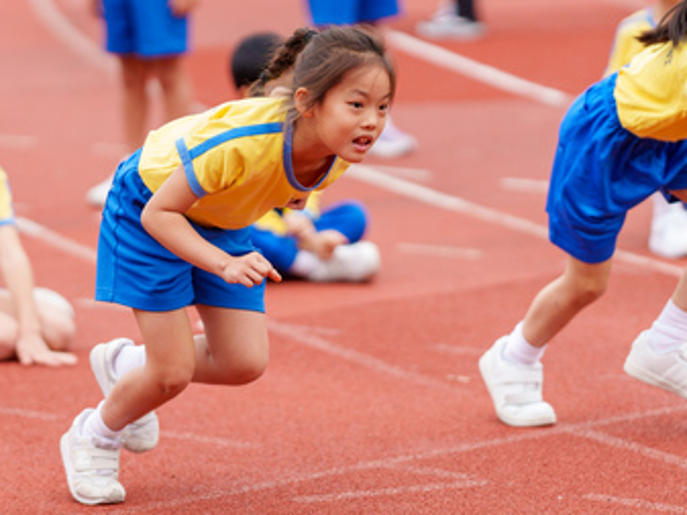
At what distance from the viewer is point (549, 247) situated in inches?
598

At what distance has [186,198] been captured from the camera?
332 inches

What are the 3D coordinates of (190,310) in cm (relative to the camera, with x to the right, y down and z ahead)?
(-64, 22, 1374)

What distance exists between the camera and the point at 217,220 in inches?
350

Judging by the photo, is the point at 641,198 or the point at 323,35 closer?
the point at 323,35

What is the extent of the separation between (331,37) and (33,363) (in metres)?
4.14

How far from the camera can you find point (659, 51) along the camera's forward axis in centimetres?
999

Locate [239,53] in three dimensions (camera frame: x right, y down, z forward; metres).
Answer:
(-0.44, -0.86, 13.79)

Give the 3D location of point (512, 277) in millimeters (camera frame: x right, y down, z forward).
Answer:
(734, 89, 14237)

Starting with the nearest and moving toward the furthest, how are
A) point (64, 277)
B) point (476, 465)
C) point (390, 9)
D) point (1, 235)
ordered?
point (476, 465) < point (1, 235) < point (64, 277) < point (390, 9)

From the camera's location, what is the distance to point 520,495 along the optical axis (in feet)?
30.6

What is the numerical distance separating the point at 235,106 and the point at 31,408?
2899mm

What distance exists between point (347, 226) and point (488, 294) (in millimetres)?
760

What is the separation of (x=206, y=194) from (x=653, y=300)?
17.2 ft

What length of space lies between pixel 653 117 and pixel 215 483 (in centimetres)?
170

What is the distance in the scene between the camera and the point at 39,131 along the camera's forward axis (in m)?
20.1

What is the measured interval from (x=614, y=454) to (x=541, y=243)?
544 cm

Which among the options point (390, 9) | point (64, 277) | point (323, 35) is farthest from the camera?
point (390, 9)

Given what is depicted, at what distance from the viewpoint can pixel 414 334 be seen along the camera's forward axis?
42.1 feet

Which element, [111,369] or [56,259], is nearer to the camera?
[111,369]

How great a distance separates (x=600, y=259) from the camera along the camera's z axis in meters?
10.2

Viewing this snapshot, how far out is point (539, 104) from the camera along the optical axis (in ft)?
68.4

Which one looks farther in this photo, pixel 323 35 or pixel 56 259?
pixel 56 259
